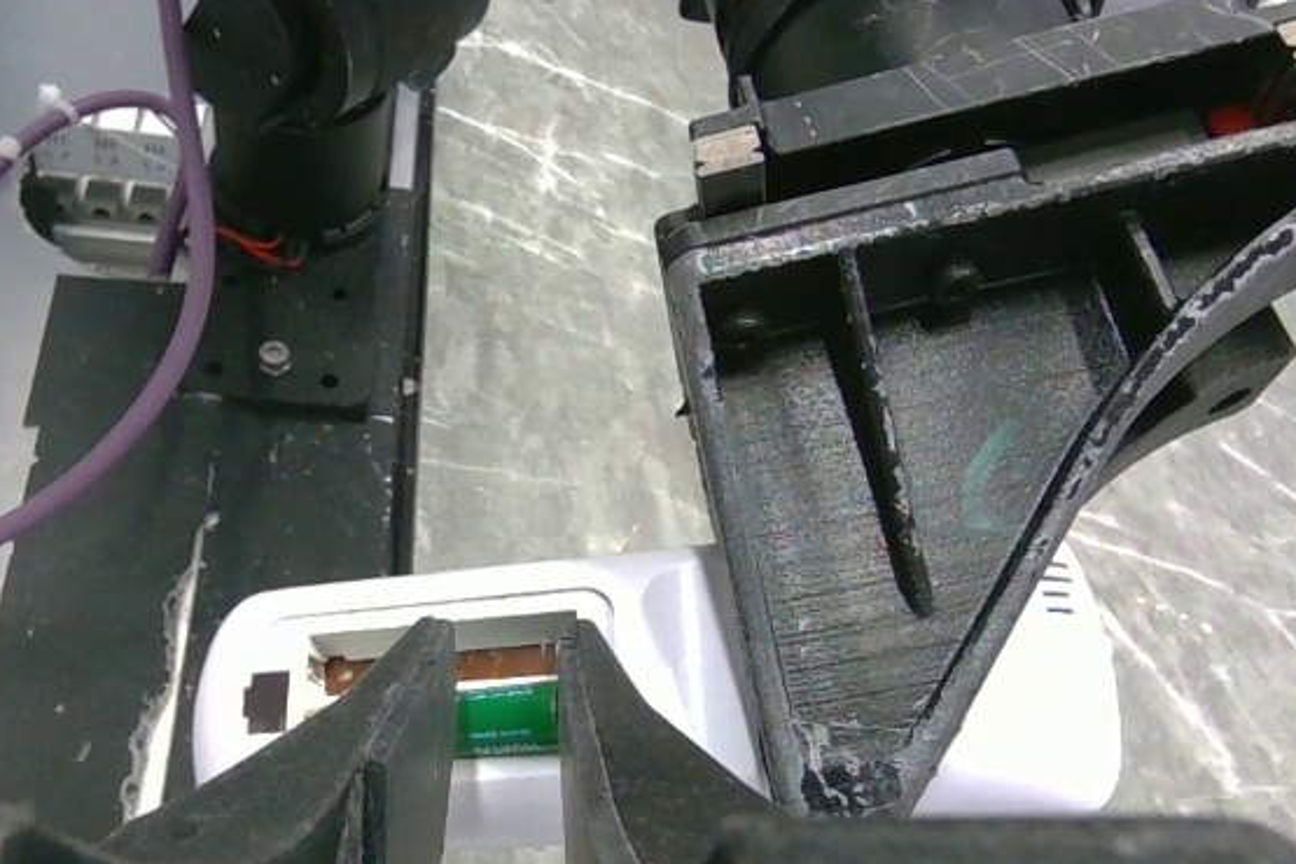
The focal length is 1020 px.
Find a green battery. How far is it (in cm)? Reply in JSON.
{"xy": [503, 706], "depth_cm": 14.9}
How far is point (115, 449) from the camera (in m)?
0.268
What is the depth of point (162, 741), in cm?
29.9
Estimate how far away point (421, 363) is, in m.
0.388
